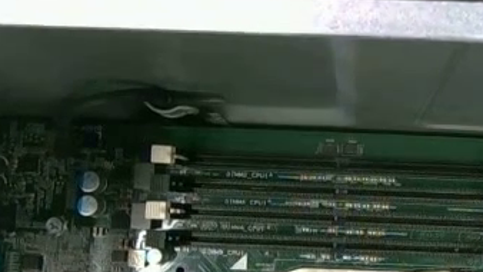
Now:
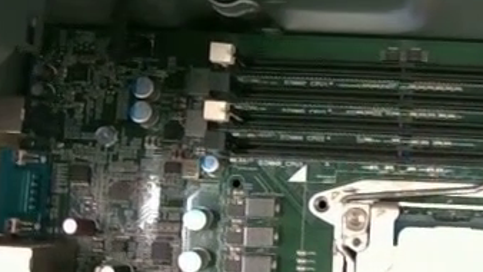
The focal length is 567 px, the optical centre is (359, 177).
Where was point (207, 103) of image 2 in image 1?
[149, 203]
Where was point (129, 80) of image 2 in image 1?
[77, 172]
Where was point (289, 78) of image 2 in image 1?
[231, 170]
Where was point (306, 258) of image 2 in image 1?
out of view
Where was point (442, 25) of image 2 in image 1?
[374, 122]
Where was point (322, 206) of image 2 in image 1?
out of view
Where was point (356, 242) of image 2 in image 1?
out of view
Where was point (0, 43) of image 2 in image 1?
out of view
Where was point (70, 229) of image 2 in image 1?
out of view
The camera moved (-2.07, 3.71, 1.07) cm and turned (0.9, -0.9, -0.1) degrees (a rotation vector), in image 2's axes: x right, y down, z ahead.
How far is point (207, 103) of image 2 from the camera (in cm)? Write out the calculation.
In image 1: (149, 203)
Lens distortion: small
Without the rotation = (149, 203) rotated by (-0.9, 0.9, 0.1) degrees = (159, 211)
Parallax in y = 211 − 103 = 108 px
Pixels from centre = 211 − 177 = 34 px
Depth = (focal length × move down − pixels from centre × move ahead) ÷ parallax = (567 × 3.71 − 34 × 1.07) ÷ 108 = (2103.57 − 36.38) ÷ 108 = 2067.19 ÷ 108 = 19.1 cm
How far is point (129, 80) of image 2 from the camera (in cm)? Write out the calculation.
In image 1: (77, 172)
Lens distortion: small
Without the rotation = (77, 172) rotated by (-0.9, 0.9, 0.1) degrees = (88, 180)
Parallax in y = 180 − 80 = 100 px
Pixels from centre = 180 − 177 = 3 px
Depth = (focal length × move down − pixels from centre × move ahead) ÷ parallax = (567 × 3.71 − 3 × 1.07) ÷ 100 = (2103.57 − 3.21) ÷ 100 = 2100.36 ÷ 100 = 21.0 cm
